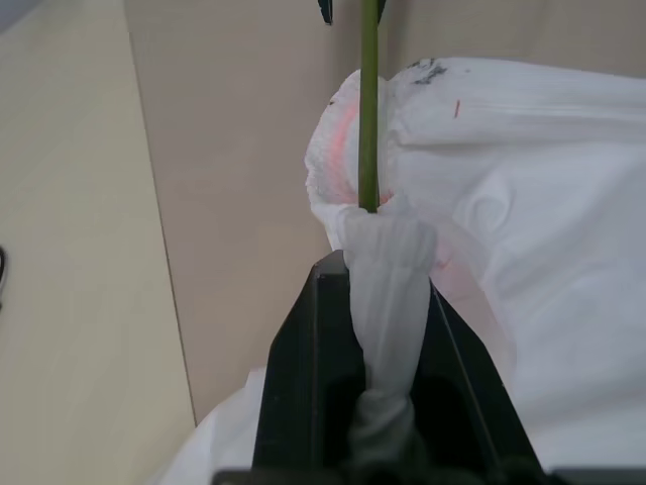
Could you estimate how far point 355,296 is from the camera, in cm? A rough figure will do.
6 centimetres.
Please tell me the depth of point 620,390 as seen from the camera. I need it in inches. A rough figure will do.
7 inches.
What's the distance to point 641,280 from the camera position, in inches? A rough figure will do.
7 inches.
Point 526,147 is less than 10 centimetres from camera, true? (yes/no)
No.
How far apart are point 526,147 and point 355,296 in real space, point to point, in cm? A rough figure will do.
18 centimetres.
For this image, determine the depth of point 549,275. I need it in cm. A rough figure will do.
20 centimetres.
